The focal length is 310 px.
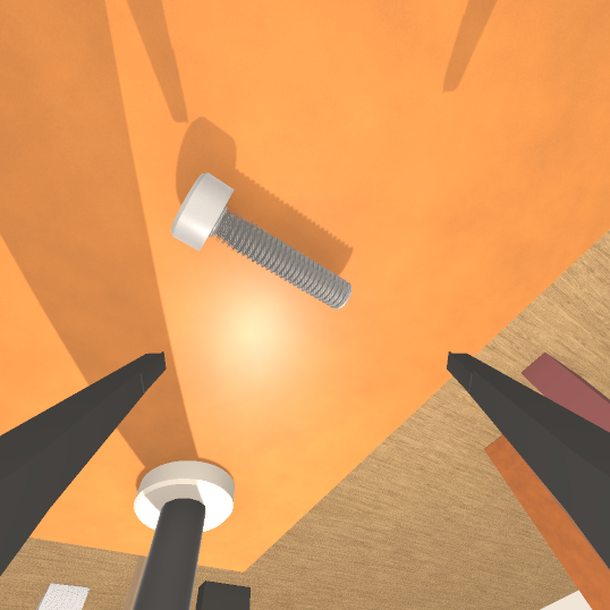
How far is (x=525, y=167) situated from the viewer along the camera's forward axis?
19.0 centimetres

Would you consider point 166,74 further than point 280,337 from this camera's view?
No

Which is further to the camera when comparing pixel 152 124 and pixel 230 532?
pixel 230 532

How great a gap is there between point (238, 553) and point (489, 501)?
2.348 metres

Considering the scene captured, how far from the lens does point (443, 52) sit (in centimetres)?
15.7

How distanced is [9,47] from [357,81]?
162 millimetres

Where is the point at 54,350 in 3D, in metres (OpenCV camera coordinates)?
(-0.176, 0.032, 0.219)

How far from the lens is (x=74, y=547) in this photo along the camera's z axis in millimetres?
1829

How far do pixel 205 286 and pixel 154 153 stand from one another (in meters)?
0.081

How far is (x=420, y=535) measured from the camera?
221.2 cm

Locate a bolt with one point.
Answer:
(252, 242)

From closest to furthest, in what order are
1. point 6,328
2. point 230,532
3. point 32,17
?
point 32,17
point 6,328
point 230,532

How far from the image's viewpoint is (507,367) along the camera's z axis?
1.479 m

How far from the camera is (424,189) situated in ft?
0.626

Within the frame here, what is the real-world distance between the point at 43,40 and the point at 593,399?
1720mm

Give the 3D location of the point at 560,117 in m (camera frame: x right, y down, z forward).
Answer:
(0.147, -0.108, 0.178)

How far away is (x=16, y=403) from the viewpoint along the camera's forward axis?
0.237 m

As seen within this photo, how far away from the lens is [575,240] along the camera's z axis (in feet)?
0.721
